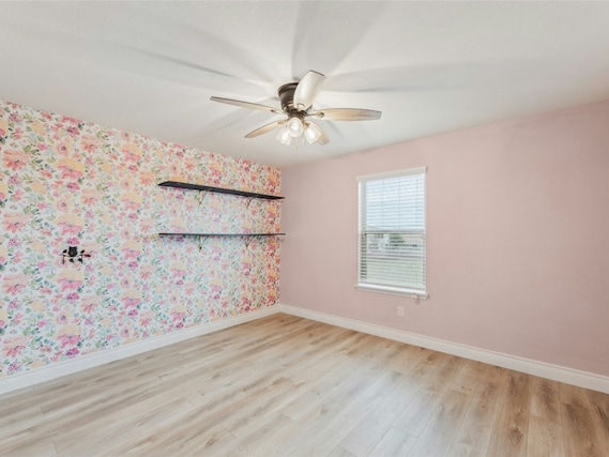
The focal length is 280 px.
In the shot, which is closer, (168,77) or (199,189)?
(168,77)

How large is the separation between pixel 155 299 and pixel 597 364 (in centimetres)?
440

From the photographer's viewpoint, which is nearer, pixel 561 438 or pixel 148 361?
pixel 561 438

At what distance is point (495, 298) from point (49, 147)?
4592 millimetres

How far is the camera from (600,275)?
238cm

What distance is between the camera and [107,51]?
1813 millimetres

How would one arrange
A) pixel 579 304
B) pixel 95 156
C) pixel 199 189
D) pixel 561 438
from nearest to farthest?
pixel 561 438, pixel 579 304, pixel 95 156, pixel 199 189

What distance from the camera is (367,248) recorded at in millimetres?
3940

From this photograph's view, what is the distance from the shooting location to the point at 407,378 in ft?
8.69

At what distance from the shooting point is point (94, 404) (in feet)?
7.46

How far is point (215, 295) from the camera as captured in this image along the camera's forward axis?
4.01 metres

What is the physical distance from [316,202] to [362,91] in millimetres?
2313

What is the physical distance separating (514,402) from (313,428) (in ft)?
5.31

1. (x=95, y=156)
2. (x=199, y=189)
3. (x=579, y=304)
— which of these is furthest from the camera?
(x=199, y=189)

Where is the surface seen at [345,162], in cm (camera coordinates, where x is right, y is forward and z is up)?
(59, 412, 96)

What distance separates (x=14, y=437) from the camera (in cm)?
191

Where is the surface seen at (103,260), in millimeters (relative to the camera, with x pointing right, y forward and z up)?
(-2118, 3024, -338)

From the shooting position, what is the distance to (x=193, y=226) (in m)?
3.81

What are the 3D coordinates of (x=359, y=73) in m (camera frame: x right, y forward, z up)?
(0.39, 2.00, 1.09)

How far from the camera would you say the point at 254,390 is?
2450 mm

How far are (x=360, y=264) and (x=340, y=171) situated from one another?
4.52 ft

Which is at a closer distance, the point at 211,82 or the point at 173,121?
the point at 211,82

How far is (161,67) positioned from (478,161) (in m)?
3.03
